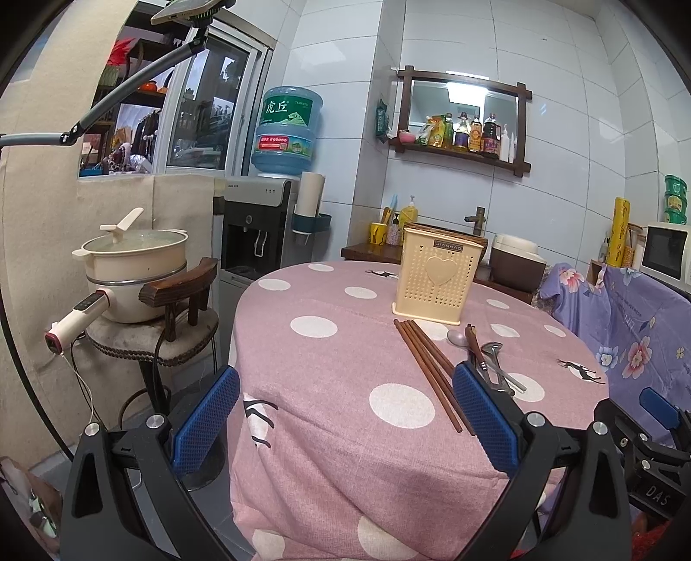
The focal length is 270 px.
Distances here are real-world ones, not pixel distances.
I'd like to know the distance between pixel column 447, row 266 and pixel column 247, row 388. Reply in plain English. Straight line: 36.2 cm.
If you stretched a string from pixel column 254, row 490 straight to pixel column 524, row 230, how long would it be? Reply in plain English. Roughly 148.7 cm.
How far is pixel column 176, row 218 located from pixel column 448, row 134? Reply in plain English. Around 130.6 cm.
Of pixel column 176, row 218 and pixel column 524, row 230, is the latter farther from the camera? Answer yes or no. Yes.
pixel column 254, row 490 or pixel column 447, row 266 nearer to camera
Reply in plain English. Pixel column 254, row 490, by the look of it.
